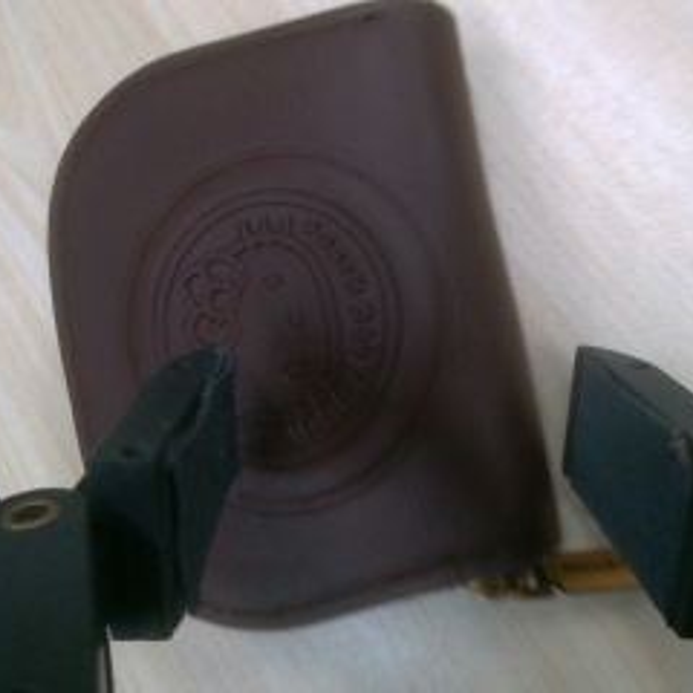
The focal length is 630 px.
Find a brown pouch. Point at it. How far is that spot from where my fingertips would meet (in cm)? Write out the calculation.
Where the fingertips would meet: pixel (395, 382), depth: about 11.2 cm
Brown pouch: pixel (272, 226), depth: about 12.4 cm
Ahead = object depth - fingertip depth = 12.4 - 11.2 = 1.2 cm
Right of the fingertips: about -2.3 cm
Down from the fingertips: about -3.0 cm
Straight-line distance = sqrt(ahead^2 + right^2 + down^2) = sqrt(1.2^2 + (-2.3)^2 + (-3.0)^2) = 4.0 cm
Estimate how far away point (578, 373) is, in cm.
9.1
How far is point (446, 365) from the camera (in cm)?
11.6
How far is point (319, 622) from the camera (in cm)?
12.7
